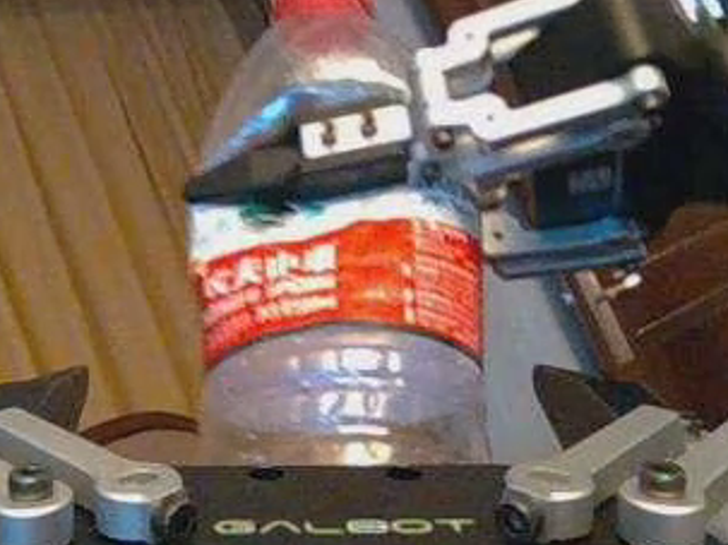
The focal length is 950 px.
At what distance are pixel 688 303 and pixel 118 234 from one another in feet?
4.82

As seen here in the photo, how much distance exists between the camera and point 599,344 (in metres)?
2.20

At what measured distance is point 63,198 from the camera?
250.6cm

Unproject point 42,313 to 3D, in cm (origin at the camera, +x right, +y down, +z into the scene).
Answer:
(-82.5, 10.5, 237.3)

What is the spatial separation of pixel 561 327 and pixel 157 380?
1044 mm

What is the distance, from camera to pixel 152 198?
2692 mm

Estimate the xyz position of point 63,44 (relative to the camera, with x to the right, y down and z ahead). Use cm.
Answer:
(-88.3, -66.9, 265.6)

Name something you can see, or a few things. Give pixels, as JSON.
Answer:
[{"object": "bottle", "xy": [335, 301]}]

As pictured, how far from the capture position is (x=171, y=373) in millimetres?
2552

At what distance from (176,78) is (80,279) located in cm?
77.6

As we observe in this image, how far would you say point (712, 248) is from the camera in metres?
2.39

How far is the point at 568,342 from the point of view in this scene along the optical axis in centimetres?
227.6

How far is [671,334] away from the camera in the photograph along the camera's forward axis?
2265 mm

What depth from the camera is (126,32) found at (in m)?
2.81

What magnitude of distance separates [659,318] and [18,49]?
1.83 m
